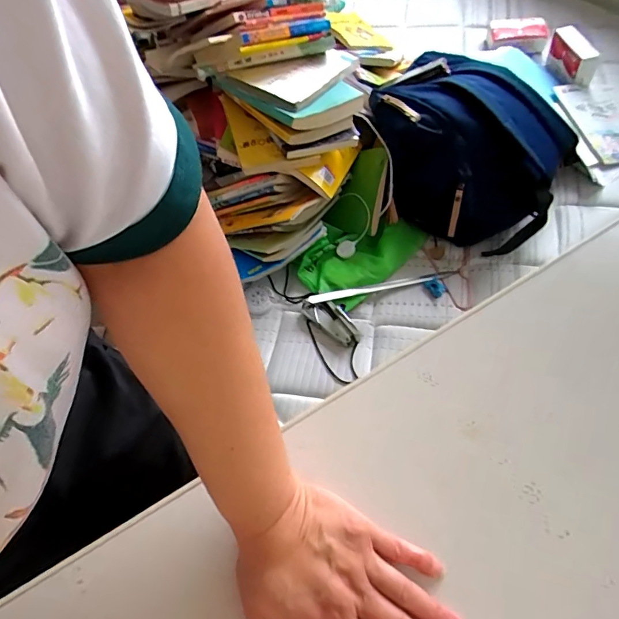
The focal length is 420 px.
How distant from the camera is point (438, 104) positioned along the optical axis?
77.2 cm

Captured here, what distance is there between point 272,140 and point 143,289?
61.5cm

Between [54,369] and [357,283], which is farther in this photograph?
[357,283]

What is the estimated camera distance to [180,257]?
8.49 inches

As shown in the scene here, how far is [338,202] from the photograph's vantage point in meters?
0.866

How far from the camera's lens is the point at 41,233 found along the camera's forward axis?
16.2cm

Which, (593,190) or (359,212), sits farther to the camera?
(593,190)

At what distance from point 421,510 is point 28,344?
1.006ft

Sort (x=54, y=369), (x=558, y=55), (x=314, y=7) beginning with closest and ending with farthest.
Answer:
(x=54, y=369), (x=314, y=7), (x=558, y=55)

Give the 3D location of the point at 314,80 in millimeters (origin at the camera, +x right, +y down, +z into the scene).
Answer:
(10, -430, 798)

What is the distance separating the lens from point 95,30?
151 mm

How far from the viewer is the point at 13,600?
0.323 metres

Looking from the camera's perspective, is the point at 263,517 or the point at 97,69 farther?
the point at 263,517

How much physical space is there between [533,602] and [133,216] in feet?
1.199

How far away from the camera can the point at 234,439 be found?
0.878ft

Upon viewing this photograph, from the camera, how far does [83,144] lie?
15.6 cm

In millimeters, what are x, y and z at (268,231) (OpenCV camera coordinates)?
(-78, -149, 807)

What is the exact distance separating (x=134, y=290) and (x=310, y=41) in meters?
0.739

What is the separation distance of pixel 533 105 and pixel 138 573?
956mm

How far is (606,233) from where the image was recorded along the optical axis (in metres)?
0.452

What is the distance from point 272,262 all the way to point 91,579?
22.29 inches

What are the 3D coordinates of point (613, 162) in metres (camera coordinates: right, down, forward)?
(0.692, -0.335, 0.966)

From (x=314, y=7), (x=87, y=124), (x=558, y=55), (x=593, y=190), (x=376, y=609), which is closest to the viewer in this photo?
(x=87, y=124)
